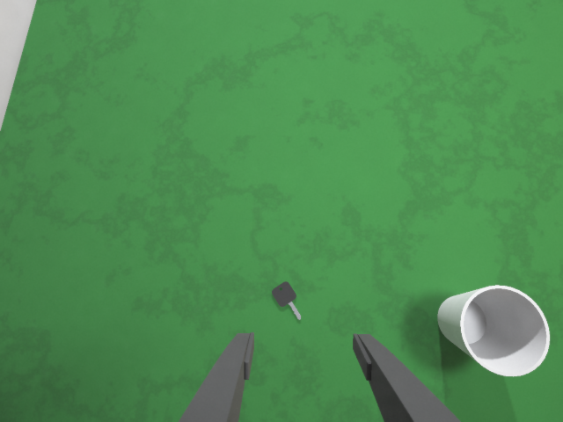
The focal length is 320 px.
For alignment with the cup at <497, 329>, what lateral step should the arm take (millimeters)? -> Right by 245 millimeters.
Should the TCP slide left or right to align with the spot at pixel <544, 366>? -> Right.
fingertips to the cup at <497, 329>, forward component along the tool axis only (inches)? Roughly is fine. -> Roughly 9 inches.
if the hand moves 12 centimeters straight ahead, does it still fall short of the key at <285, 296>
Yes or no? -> Yes.
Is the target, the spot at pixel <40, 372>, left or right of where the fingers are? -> Left.
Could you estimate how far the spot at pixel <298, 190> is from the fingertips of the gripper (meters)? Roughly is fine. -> Roughly 0.32 meters.
